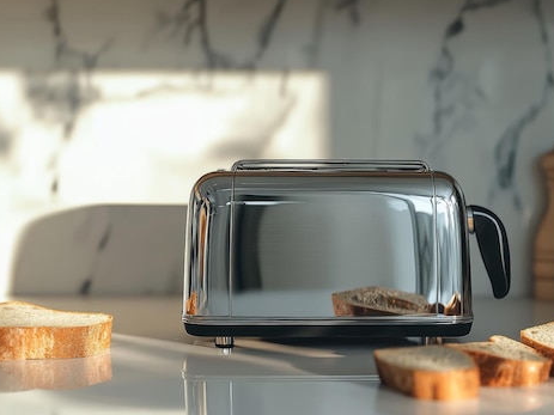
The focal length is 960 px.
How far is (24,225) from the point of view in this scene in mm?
1636

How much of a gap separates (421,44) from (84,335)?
860mm

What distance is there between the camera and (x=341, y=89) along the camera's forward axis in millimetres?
1636

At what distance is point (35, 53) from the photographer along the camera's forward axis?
163 cm

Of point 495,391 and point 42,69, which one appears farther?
point 42,69

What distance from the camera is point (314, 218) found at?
3.40ft

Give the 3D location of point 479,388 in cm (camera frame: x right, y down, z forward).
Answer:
(18, 16, 86)

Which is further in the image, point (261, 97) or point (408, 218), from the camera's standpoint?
point (261, 97)

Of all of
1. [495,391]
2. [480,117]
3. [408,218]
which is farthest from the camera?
[480,117]

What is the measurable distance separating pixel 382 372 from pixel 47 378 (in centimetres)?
32

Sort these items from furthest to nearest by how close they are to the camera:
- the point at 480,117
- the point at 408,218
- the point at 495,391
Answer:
the point at 480,117 → the point at 408,218 → the point at 495,391

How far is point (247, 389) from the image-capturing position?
0.87 metres

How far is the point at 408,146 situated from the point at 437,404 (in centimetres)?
88

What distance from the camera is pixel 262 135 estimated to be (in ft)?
5.36

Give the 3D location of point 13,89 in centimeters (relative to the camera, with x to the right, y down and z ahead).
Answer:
(-44, -20, 163)

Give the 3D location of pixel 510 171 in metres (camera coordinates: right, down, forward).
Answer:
(0.40, -0.06, 1.63)

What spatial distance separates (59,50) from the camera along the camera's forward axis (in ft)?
5.37

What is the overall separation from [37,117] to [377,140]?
58cm

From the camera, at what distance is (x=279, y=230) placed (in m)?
1.04

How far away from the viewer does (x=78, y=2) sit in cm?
163

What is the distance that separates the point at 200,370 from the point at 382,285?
0.70 ft

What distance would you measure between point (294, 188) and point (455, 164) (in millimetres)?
655

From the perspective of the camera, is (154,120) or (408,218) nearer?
(408,218)
